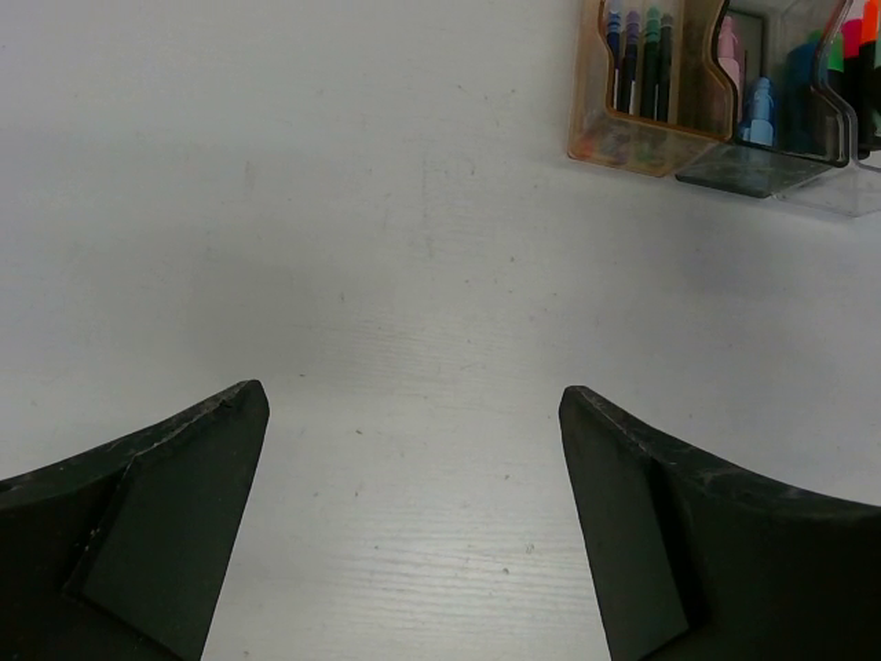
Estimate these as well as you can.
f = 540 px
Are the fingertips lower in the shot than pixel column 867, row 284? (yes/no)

Yes.

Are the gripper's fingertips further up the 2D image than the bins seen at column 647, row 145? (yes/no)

No.

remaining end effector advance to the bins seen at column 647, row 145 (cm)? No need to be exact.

About 22 cm along the axis.

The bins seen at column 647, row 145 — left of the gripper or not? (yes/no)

No

